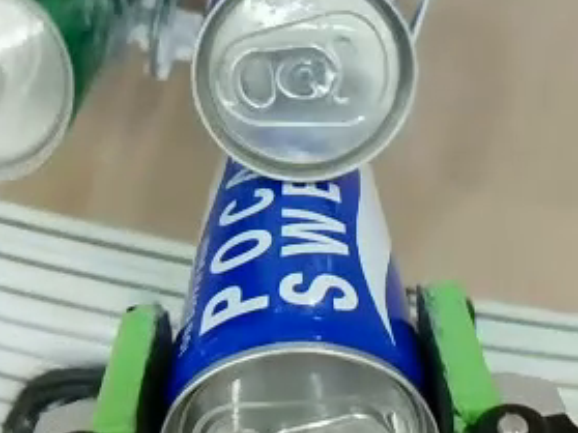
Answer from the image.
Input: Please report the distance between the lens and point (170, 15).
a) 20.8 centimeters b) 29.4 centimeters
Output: b
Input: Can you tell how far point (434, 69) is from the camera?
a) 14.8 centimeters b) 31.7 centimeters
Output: b
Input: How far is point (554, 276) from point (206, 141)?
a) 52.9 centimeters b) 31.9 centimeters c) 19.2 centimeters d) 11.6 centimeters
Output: c
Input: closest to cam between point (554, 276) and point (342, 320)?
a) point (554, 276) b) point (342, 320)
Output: b
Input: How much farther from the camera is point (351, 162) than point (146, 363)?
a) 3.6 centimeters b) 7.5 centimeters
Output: a
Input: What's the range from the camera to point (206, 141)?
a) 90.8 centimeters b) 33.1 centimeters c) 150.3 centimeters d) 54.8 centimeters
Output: b
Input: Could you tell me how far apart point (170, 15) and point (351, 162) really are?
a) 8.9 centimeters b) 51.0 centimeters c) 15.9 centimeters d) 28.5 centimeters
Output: c
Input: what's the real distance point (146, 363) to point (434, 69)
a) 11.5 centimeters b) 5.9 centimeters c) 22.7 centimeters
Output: c
